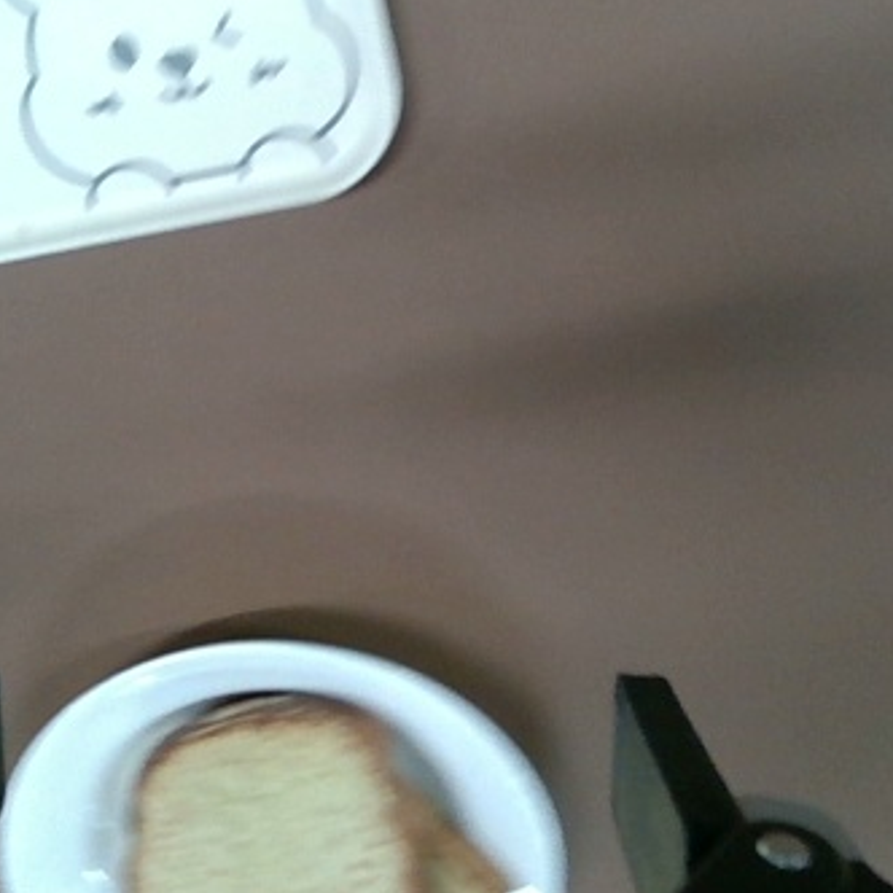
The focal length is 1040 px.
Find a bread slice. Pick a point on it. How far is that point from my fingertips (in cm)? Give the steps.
Where the fingertips would meet: pixel (317, 700), depth ≈ 16.4 cm
Bread slice: pixel (275, 821), depth ≈ 38.7 cm
Forward = object depth - fingertip depth = 38.7 - 16.4 = 22.3 cm
Right of the fingertips ≈ -3.0 cm
Down from the fingertips ≈ 12.7 cm
Straight-line distance = √(forward² + right² + down²) = √(22.3² + (-3.0)² + 12.7²) = 25.8 cm
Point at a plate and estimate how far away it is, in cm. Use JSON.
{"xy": [65, 813], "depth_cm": 41.3}
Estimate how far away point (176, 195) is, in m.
0.37
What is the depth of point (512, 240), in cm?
37.2
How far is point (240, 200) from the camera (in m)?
0.37
